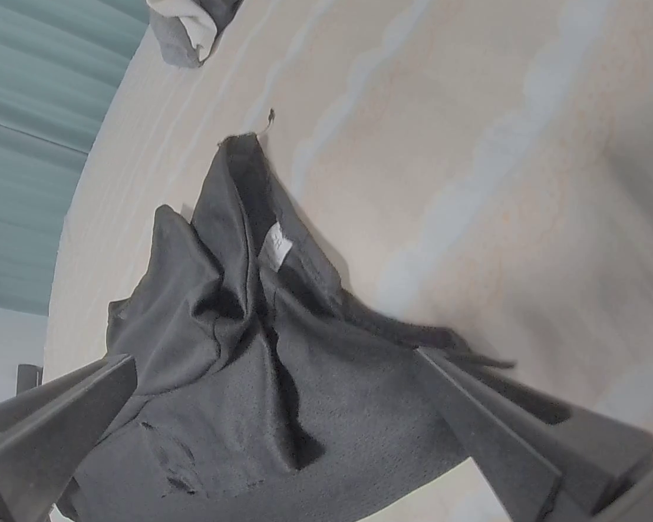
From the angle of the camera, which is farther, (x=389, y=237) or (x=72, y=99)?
(x=72, y=99)

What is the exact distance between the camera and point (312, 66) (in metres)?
0.155

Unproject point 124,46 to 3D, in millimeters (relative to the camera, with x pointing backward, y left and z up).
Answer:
(-1020, 945, 1012)

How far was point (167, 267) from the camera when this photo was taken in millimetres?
202

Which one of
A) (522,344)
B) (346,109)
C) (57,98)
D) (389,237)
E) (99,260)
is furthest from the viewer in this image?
(57,98)

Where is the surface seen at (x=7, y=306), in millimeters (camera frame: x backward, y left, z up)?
(-1626, 2452, -497)

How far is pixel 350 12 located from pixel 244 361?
195 mm

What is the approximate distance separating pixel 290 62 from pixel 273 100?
0.092 ft

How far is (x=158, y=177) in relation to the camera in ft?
0.949

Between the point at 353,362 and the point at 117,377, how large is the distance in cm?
7.4

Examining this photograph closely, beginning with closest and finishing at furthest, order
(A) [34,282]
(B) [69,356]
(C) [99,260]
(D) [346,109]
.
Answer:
(D) [346,109] → (C) [99,260] → (B) [69,356] → (A) [34,282]

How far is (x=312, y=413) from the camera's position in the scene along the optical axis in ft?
0.366

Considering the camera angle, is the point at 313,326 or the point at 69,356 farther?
the point at 69,356

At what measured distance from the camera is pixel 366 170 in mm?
123

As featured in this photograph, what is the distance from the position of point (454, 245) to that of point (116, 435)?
31.7 cm

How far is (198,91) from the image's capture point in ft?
0.871

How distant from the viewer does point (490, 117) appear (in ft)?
0.303

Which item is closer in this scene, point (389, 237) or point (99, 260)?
point (389, 237)

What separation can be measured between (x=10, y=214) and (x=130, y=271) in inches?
75.57

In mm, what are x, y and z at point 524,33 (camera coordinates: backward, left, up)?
(-84, -76, 76)

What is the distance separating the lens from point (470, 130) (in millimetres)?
97

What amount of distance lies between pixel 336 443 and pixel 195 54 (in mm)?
366

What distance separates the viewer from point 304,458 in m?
0.111
